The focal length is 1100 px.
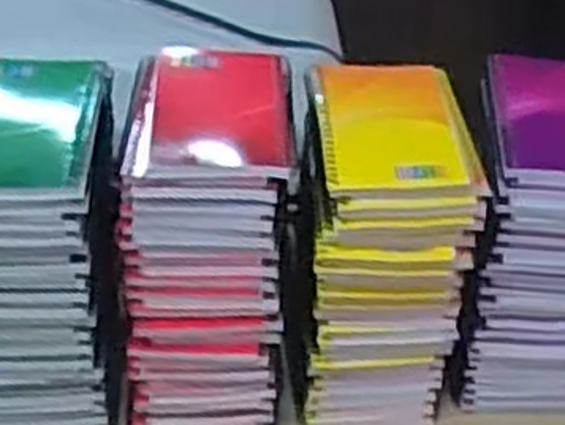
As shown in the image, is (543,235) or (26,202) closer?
(26,202)

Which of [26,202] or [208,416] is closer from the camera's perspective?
[26,202]

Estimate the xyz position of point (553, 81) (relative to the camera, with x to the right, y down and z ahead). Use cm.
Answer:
(18.1, -8.7, 72.9)

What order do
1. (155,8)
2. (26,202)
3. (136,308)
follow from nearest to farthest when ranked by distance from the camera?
1. (26,202)
2. (136,308)
3. (155,8)

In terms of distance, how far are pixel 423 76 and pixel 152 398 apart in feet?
0.92

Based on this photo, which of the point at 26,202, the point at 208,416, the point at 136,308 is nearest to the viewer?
the point at 26,202

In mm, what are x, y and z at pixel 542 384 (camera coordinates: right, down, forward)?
(184, 122, 776)

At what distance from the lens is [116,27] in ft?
3.19

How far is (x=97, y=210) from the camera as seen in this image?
670 mm

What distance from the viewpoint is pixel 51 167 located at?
60.1 centimetres

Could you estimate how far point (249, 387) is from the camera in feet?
2.41

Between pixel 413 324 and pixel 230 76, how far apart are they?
0.20 m

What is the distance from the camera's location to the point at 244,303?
26.86 inches

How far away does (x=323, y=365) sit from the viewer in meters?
0.73

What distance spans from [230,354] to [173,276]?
2.89 inches

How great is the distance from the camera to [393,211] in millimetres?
645

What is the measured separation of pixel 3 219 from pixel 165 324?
126mm

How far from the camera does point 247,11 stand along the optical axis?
1.01 metres

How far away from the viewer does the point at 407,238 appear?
25.89 inches

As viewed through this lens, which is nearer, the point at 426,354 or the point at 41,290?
the point at 41,290

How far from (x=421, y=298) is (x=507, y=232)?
68 millimetres

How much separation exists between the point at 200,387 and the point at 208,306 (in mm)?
77

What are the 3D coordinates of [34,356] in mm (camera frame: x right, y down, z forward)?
(-155, 90, 701)
